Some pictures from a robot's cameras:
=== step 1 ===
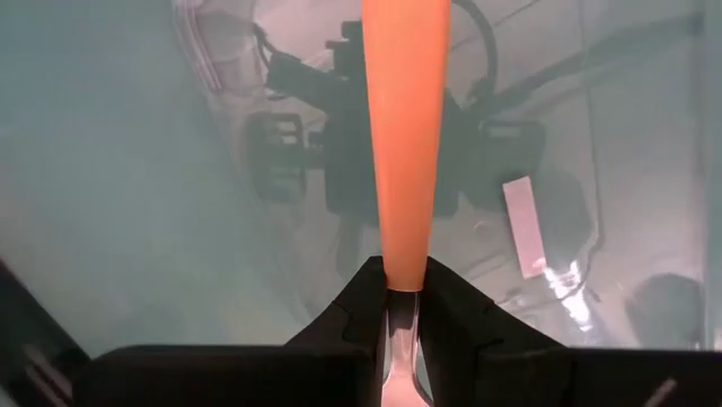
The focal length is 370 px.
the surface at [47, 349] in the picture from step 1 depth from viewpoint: 15.1 cm
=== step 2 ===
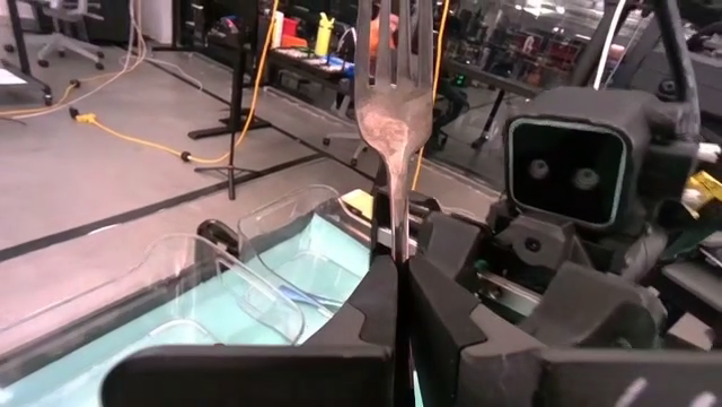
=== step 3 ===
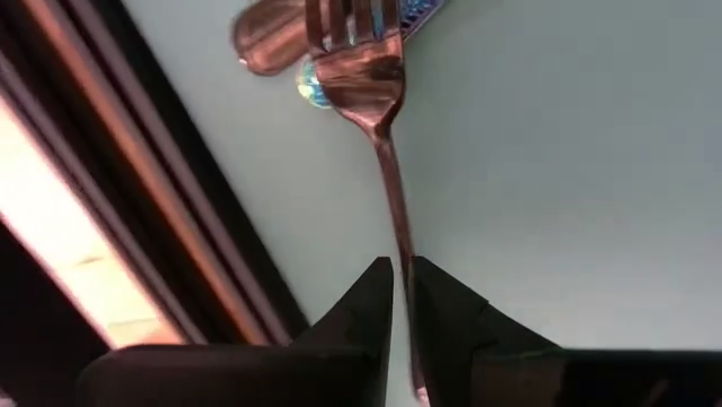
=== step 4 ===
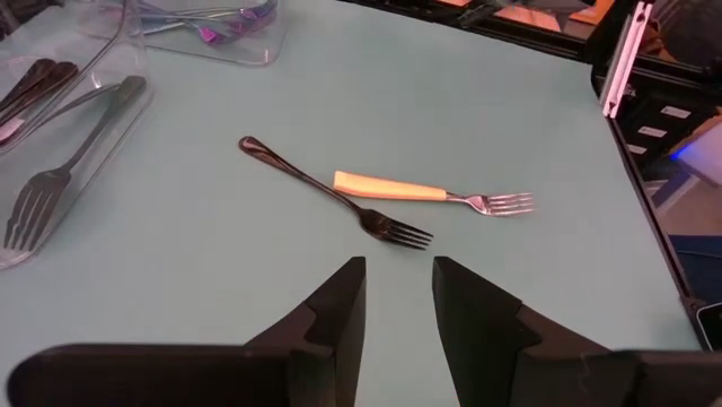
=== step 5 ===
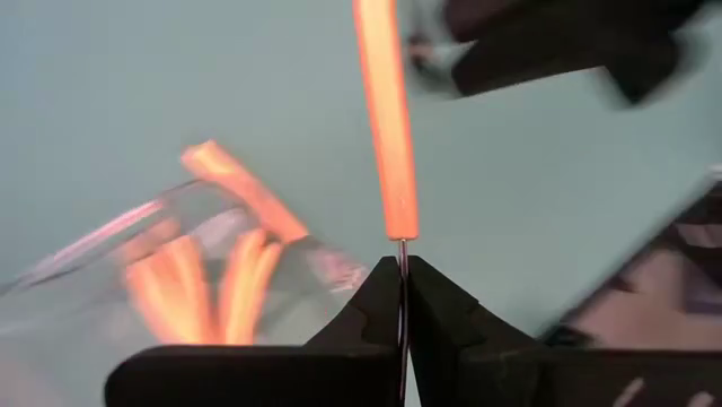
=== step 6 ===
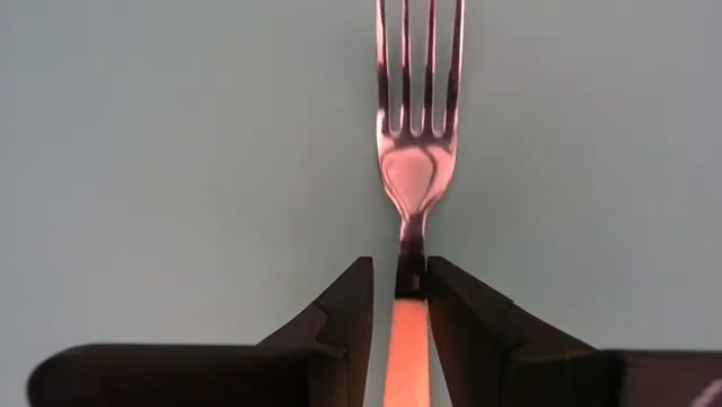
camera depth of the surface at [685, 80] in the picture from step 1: 11.9 cm
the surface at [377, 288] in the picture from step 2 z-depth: 8.1 cm
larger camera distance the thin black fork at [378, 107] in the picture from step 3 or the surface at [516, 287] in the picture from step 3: The surface at [516, 287] in the picture from step 3
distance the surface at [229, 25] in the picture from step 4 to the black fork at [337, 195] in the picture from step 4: 29.2 cm
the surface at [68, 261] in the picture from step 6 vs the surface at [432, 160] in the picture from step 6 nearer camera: The surface at [432, 160] in the picture from step 6
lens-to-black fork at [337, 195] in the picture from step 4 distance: 33.9 cm
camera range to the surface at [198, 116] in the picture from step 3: 14.0 cm
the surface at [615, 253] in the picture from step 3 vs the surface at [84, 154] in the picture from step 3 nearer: The surface at [615, 253] in the picture from step 3
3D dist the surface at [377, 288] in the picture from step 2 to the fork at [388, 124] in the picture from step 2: 5.5 cm
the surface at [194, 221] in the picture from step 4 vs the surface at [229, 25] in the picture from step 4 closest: The surface at [194, 221] in the picture from step 4
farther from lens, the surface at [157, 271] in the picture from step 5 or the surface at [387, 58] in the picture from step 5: The surface at [157, 271] in the picture from step 5
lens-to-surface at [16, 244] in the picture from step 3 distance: 24.0 cm
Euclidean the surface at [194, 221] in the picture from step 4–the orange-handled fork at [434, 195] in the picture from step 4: 21.7 cm
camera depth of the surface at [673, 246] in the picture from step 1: 14.4 cm
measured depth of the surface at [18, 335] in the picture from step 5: 26.4 cm
